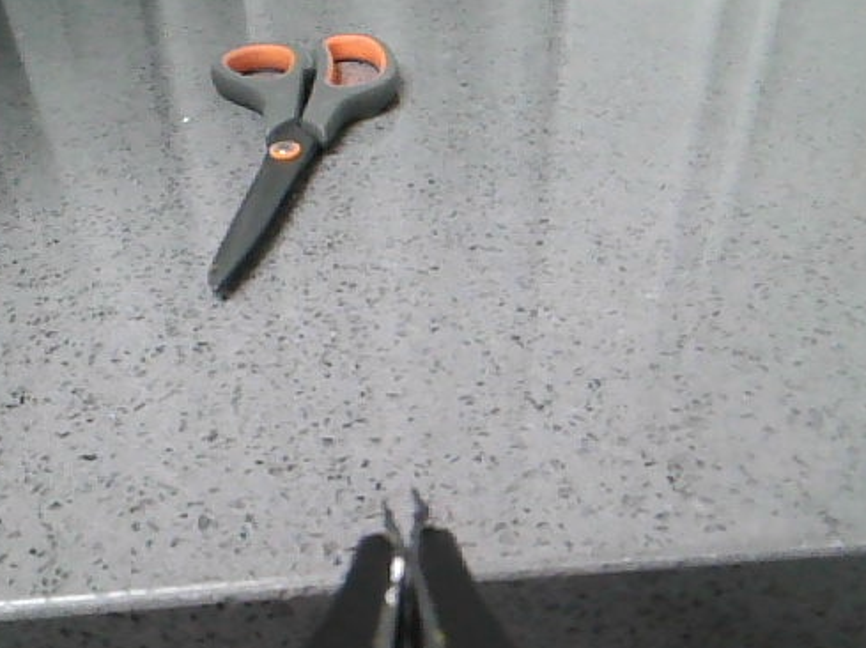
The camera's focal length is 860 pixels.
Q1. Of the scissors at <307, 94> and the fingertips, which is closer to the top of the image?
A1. The scissors at <307, 94>

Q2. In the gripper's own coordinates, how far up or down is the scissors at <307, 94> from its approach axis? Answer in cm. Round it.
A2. Up: 5 centimeters

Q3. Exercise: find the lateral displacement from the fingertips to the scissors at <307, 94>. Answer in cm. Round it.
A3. Left: 4 centimeters

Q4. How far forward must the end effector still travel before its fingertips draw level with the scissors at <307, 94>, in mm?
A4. 265 millimeters

